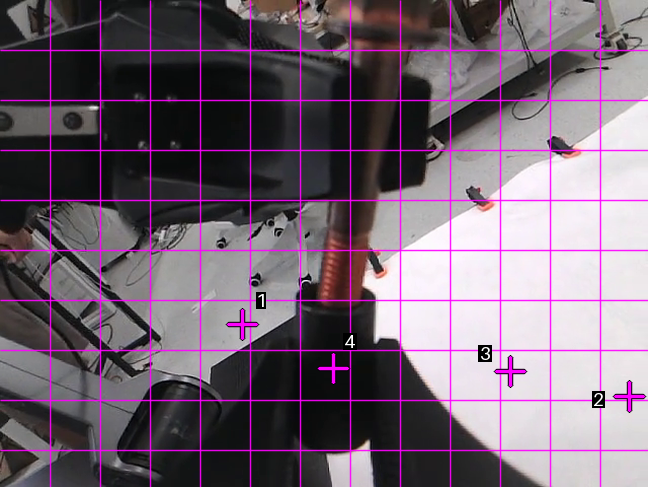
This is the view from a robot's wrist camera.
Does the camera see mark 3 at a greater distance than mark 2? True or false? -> true
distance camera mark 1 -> 89.0 inches
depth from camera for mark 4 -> 4.0 inches
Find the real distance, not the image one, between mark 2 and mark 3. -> 3.9 inches
